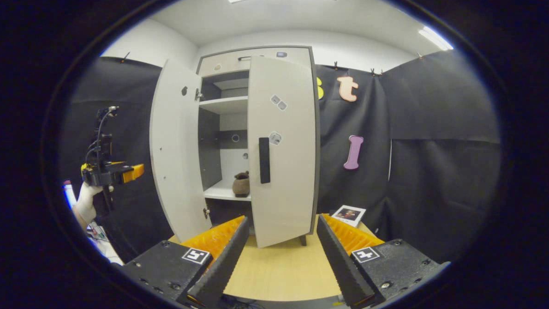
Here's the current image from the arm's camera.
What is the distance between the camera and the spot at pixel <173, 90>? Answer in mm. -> 349 mm
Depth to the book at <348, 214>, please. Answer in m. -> 0.742 m
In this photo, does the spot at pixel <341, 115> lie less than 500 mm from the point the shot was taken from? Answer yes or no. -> No
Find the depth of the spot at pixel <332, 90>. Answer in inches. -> 41.6 in
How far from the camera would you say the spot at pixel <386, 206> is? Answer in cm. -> 95.7 cm
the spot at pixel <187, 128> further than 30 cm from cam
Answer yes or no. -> Yes
